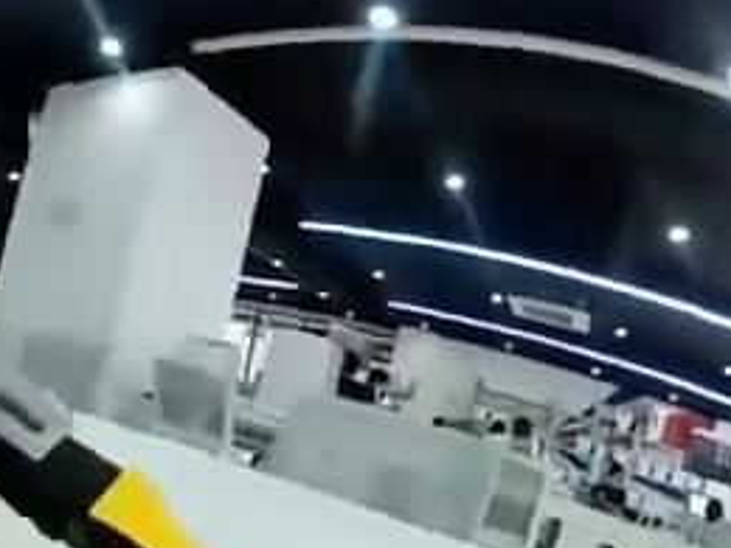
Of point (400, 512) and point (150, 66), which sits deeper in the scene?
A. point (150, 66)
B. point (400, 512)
A
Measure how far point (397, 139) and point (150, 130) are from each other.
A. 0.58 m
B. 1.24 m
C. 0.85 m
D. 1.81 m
D
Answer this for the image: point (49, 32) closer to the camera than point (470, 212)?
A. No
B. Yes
B
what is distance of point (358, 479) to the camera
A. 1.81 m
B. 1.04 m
B
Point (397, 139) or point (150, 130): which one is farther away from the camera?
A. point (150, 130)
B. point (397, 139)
B
